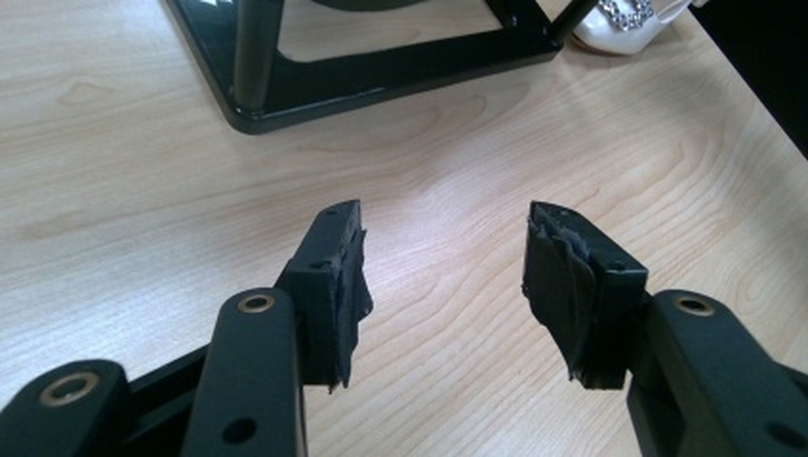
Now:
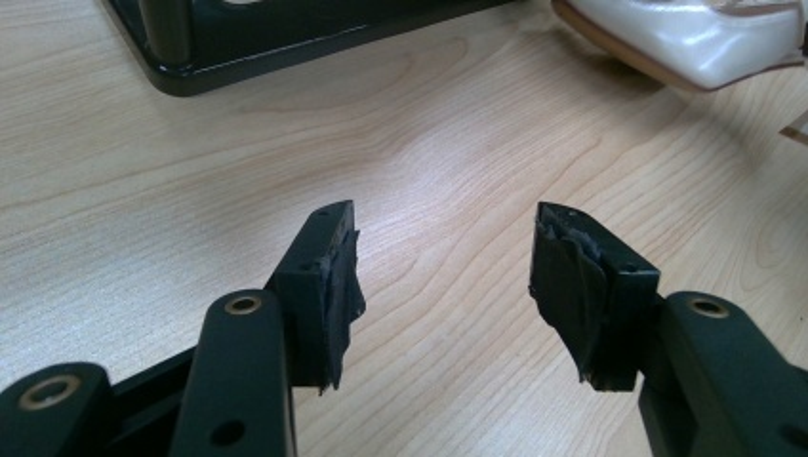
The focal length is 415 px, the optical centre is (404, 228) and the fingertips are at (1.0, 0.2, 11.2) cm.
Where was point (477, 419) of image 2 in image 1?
[482, 425]
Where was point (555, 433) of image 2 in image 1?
[549, 444]
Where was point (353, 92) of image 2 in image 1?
[389, 138]
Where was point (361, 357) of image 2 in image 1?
[385, 363]
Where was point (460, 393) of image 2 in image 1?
[469, 401]
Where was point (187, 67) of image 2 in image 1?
[259, 112]
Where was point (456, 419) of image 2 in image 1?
[464, 424]
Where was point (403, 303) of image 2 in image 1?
[423, 320]
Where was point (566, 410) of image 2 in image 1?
[560, 425]
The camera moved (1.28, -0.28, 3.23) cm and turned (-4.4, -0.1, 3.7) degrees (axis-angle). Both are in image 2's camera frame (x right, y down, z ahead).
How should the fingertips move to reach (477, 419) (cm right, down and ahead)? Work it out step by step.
Match in image 1: (482, 425)
Lens distortion: small
With the camera's turn undone = (482, 425) rotated by (4.4, 0.1, -3.7) degrees = (491, 382)
Parallax in y = 382 − 419 = -37 px
Pixels from centre = 382 − 228 = 154 px
Depth = (focal length × move down − pixels from centre × move ahead) ÷ parallax = (415 × (-0.28) − 154 × 3.23) ÷ (-37) = (-116.2 − 497.42) ÷ (-37) = -613.62 ÷ (-37) = 16.6 cm
Right of the camera = (x − centre x) × depth ÷ focal length = (477 − 404) × 16.6 ÷ 415 = 2.9 cm
Down from the camera = (y − centre y) × depth ÷ focal length = (419 − 228) × 16.6 ÷ 415 = 7.6 cm
Offset = (right, down, depth) − fingertips = (2.9, 7.6, 16.6) − (1.0, 0.2, 11.2) = (1.9, 7.4, 5.4) cm
Between the fingers? no
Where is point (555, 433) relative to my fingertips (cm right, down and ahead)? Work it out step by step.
Match in image 1: (549, 444)
Lens distortion: small
With the camera's turn undone = (549, 444) rotated by (4.4, 0.1, -3.7) degrees = (557, 396)
Parallax in y = 396 − 433 = -37 px
Pixels from centre = 396 − 228 = 168 px
Depth = (focal length × move down − pixels from centre × move ahead) ÷ parallax = (415 × (-0.28) − 168 × 3.23) ÷ (-37) = (-116.2 − 542.64) ÷ (-37) = -658.84 ÷ (-37) = 17.8 cm
Right of the camera ≈ 6.6 cm
Down from the camera ≈ 8.9 cm
Offset = (right, down, depth) − fingertips = (6.6, 8.9, 17.8) − (1.0, 0.2, 11.2) = (5.6, 8.7, 6.6) cm
Between the fingers? no
